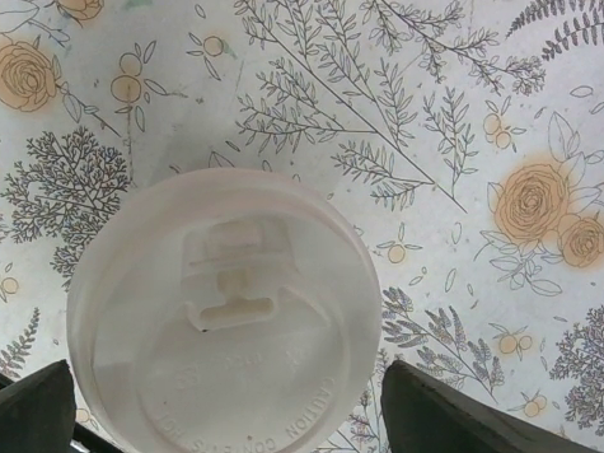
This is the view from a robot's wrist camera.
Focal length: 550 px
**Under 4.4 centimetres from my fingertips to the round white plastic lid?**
yes

